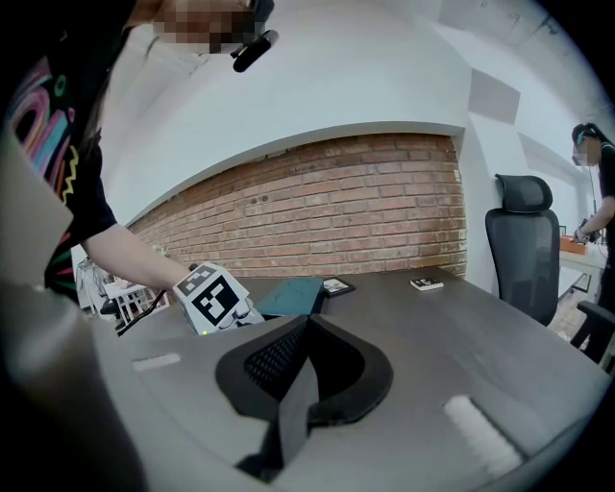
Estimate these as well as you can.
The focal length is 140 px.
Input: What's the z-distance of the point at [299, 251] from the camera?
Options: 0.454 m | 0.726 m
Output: 0.726 m
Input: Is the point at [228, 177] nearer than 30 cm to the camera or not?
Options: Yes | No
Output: No
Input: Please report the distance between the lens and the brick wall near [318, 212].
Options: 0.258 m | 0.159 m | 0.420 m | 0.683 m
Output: 0.683 m
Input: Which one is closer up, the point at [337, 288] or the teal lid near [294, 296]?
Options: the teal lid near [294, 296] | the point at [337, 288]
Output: the teal lid near [294, 296]
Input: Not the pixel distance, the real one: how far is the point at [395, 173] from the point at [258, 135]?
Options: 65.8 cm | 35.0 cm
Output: 65.8 cm
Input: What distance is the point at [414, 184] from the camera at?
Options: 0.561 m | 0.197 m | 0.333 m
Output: 0.561 m
